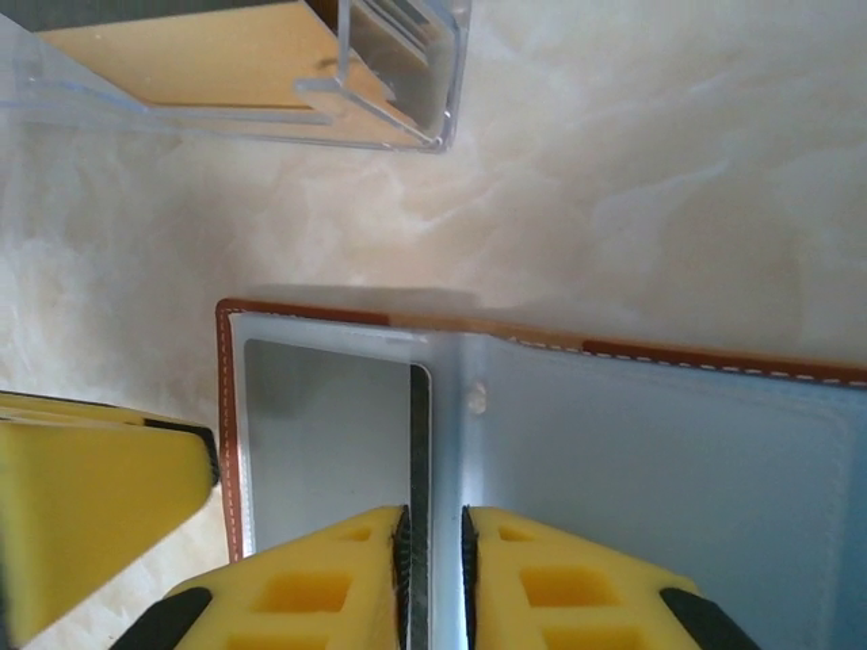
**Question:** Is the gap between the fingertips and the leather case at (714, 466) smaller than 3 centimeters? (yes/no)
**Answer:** No.

